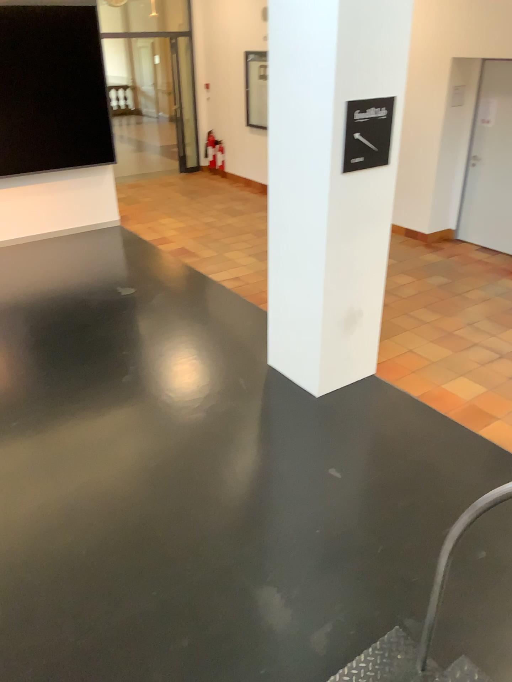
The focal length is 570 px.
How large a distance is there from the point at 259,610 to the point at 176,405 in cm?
175

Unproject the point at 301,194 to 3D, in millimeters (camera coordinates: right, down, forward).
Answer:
(299, -897, 3658)

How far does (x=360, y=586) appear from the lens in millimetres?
2680

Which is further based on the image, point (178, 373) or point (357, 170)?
point (178, 373)

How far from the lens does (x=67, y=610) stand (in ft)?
8.50

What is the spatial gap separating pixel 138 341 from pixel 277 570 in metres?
2.59

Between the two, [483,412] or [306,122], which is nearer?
[306,122]

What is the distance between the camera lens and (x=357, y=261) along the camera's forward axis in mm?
3793

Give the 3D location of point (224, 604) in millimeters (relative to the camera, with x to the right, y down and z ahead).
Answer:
(-142, 1245, 2602)

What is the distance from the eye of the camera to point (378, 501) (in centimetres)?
317

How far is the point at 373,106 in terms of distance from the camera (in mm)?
3359

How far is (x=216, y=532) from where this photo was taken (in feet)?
9.79

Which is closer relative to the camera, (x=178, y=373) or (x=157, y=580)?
(x=157, y=580)

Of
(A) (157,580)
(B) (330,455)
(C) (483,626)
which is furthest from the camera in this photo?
(B) (330,455)

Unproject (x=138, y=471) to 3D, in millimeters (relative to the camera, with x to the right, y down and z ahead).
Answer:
(-699, 830, 3412)

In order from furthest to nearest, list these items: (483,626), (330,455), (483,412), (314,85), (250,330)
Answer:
1. (250,330)
2. (483,412)
3. (330,455)
4. (314,85)
5. (483,626)

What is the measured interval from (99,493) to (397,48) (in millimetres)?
3083

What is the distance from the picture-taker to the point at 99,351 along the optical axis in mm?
4688

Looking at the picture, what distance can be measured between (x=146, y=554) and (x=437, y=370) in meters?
2.64

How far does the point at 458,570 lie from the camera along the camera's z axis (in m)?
2.80

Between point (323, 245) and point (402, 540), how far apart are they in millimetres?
1790

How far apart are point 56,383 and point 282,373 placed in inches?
67.6

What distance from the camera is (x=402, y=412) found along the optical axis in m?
3.93
